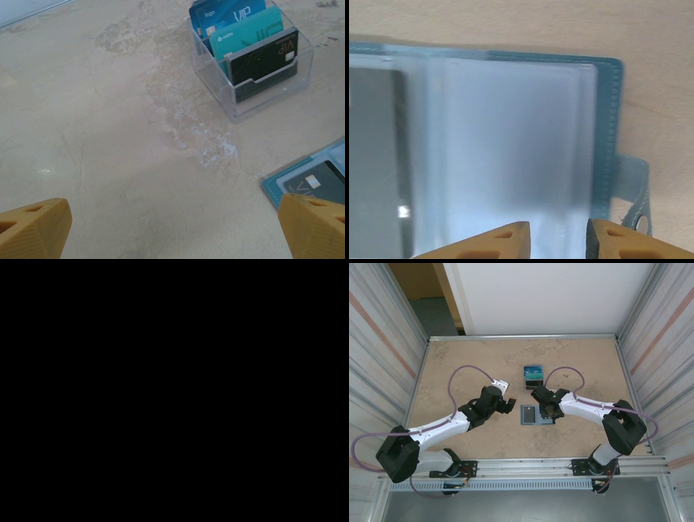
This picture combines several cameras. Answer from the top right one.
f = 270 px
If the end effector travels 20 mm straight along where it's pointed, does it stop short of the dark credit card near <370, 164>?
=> yes
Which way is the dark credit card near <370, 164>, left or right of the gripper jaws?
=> left
